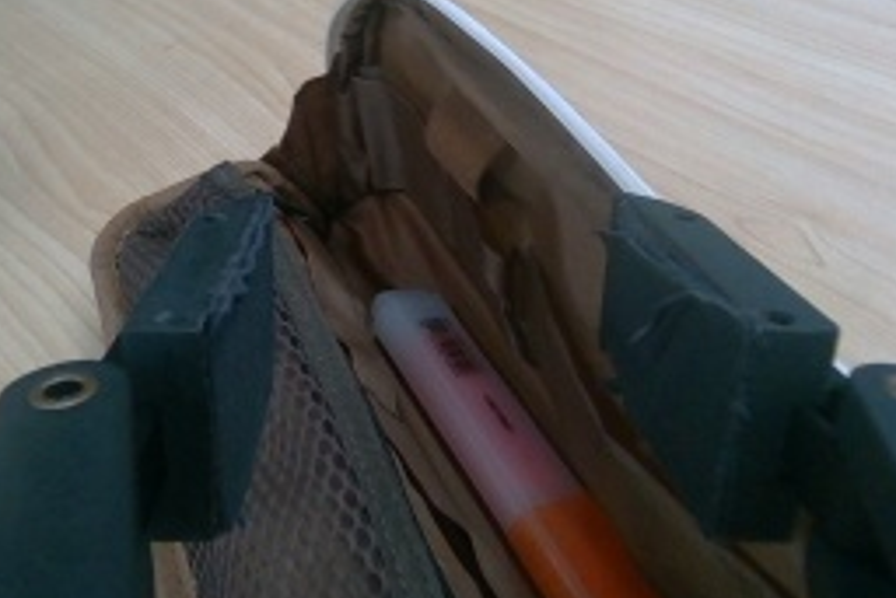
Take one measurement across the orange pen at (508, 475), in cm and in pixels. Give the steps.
Physical size ≈ 2.2 cm
Opposite edges: (482, 493), (551, 446)
Apparent size = √((551 - 482)² + (493 - 446)²) = 83 px
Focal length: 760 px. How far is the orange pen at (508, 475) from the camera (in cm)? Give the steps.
Depth = focal length × physical size / apparent size = 760 × 2.2 / 83 = 20.1 cm
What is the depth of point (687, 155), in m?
0.299
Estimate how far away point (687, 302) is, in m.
0.078
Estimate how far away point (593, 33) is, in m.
0.367
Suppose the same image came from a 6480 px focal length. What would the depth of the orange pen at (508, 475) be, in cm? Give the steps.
Depth = focal length × physical size / apparent size = 6480 × 2.2 / 83 = 171.8 cm
